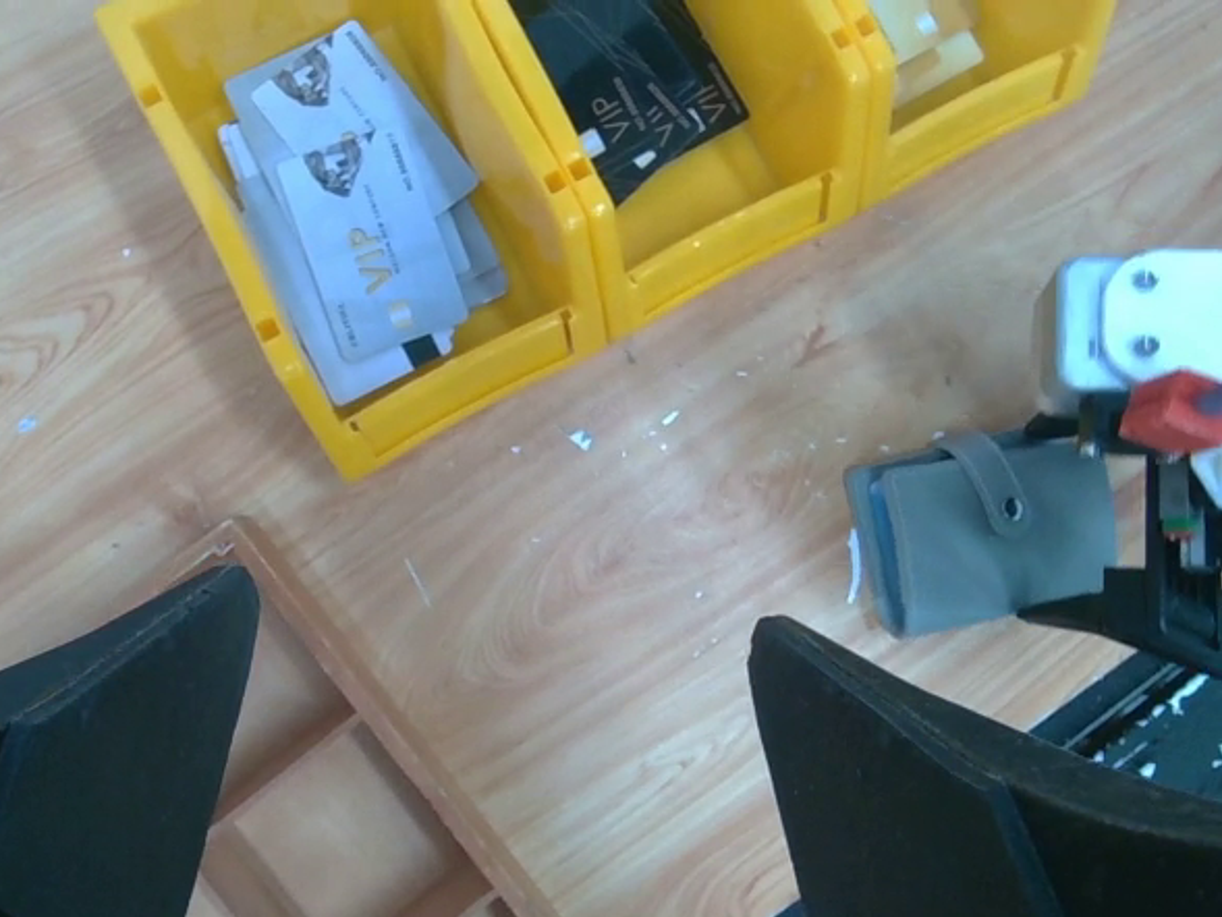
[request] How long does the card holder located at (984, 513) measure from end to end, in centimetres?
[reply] 11.4 centimetres
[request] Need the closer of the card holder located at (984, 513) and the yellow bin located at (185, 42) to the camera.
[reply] the yellow bin
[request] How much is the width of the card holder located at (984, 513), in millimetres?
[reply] 80 millimetres
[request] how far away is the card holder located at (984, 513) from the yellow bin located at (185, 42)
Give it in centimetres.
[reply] 37.3 centimetres
